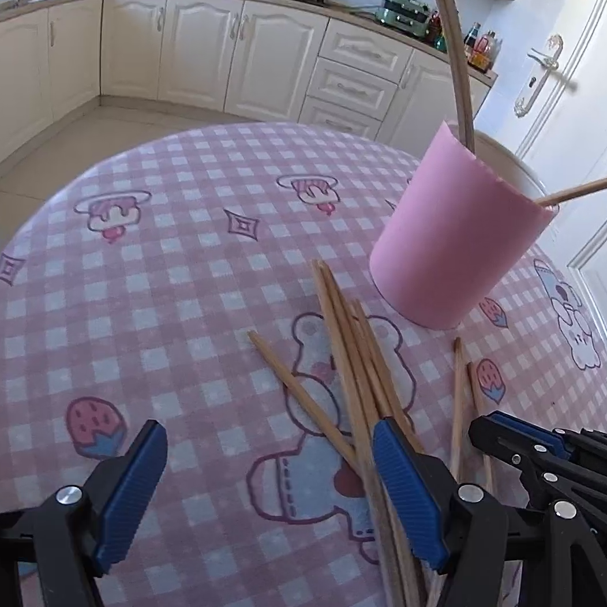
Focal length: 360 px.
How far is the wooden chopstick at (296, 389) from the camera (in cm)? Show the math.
True size ~ 8.4 cm
Edges: (250, 331), (357, 465)
Size in pixels = sqrt((357 - 250)**2 + (465 - 331)**2) = 171 px
Depth = focal length * true size / size in pixels = 360 * 8.4 / 171 = 17.7 cm
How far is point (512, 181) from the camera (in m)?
0.169
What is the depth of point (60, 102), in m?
1.317
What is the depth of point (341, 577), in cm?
12.4
